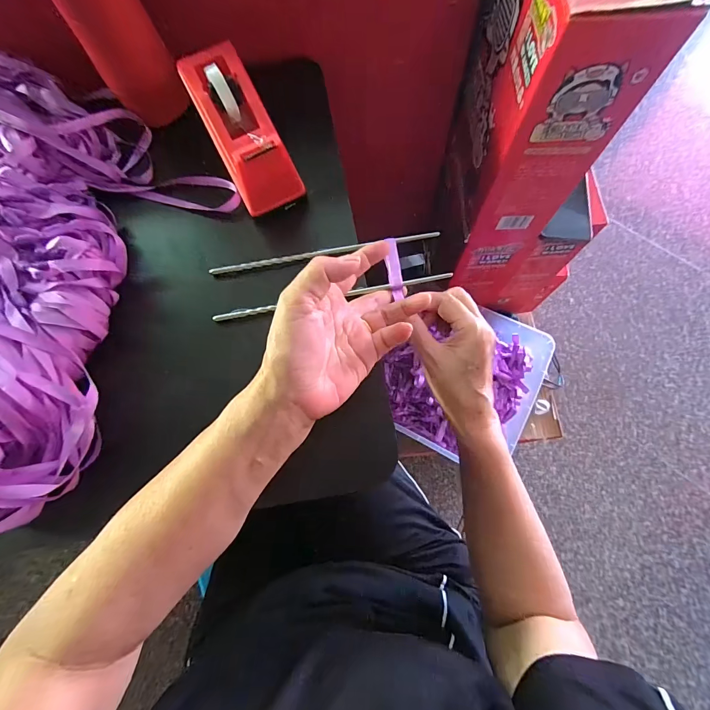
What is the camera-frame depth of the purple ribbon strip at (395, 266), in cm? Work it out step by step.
Opposite edges: (388, 239), (399, 301)
Actual size across the line of sight ≈ 5.9 cm
Apparent size = sqrt((399 - 388)^2 + (301 - 239)^2) = 63 px
Focal length ≈ 350 px
Distance = focal length * actual size / apparent size = 350 * 5.9 / 63 = 32.8 cm
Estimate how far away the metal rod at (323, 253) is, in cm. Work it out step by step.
Opposite edges: (209, 273), (440, 233)
Actual size across the line of sight ≈ 22.7 cm
Apparent size = sqrt((440 - 209)^2 + (273 - 233)^2) = 234 px
Distance = focal length * actual size / apparent size = 350 * 22.7 / 234 = 34.0 cm
